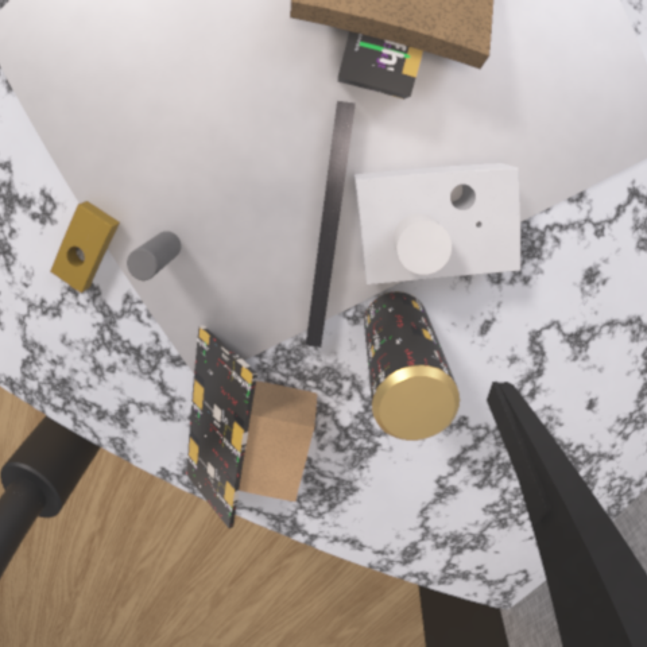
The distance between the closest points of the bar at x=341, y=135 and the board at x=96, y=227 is 0.17 m.
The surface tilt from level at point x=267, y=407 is 90 degrees.
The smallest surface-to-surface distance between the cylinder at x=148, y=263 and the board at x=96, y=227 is 0.03 m.
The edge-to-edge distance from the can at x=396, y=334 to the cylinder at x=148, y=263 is 0.16 m.
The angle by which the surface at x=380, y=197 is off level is 0 degrees.
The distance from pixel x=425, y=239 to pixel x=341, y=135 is 0.10 m.
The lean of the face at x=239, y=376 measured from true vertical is 44 degrees.
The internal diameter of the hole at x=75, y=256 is 0.02 m.
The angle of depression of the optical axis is 67 degrees.
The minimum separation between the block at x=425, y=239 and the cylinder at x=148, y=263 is 0.14 m.
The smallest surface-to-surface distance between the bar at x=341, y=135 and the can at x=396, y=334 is 0.03 m.
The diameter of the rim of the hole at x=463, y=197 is 0.02 m.
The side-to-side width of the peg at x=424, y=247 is 0.04 m.
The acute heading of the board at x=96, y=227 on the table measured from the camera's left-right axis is 55 degrees.
